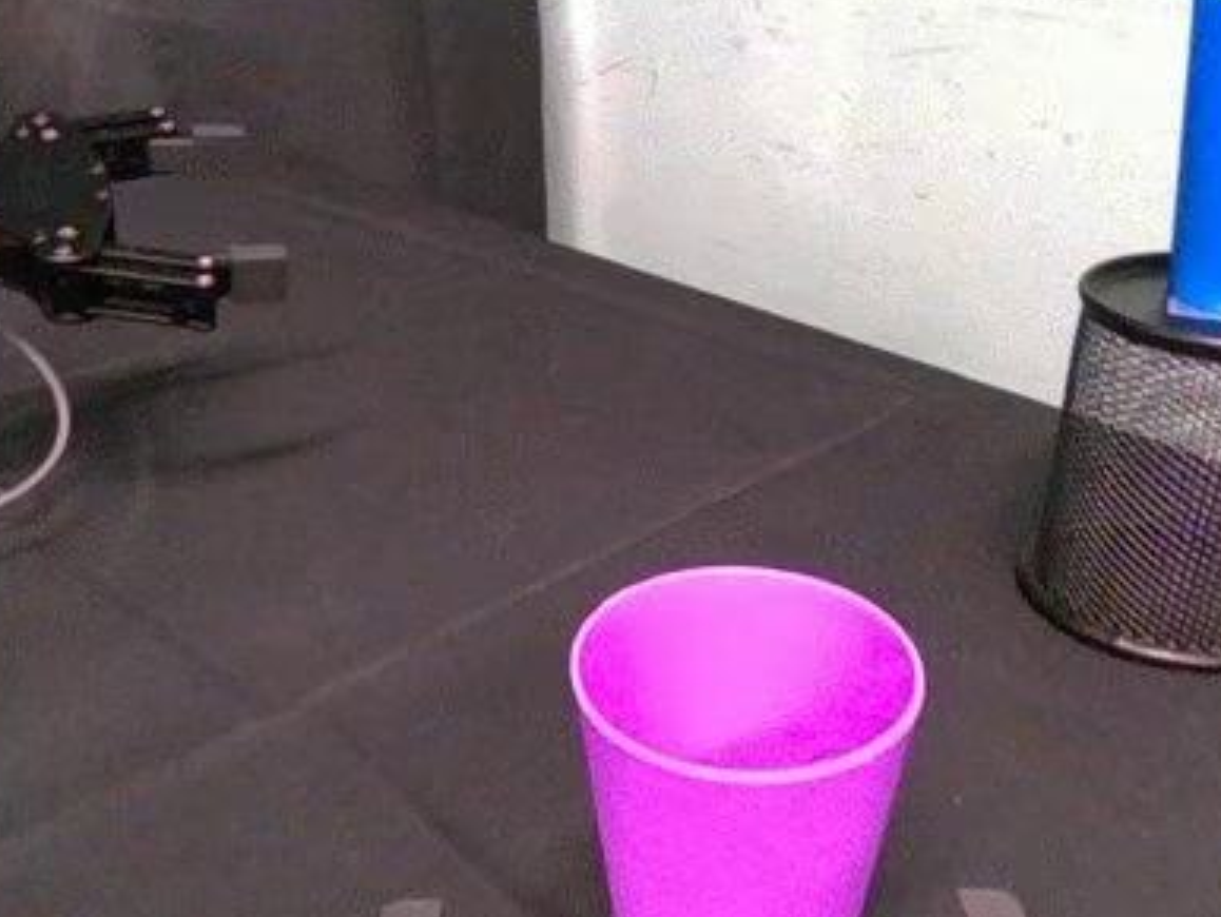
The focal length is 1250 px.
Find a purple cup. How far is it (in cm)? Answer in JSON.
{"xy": [748, 694], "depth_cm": 26.3}
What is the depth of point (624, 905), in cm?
23.4
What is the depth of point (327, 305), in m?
0.64
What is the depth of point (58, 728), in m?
0.34
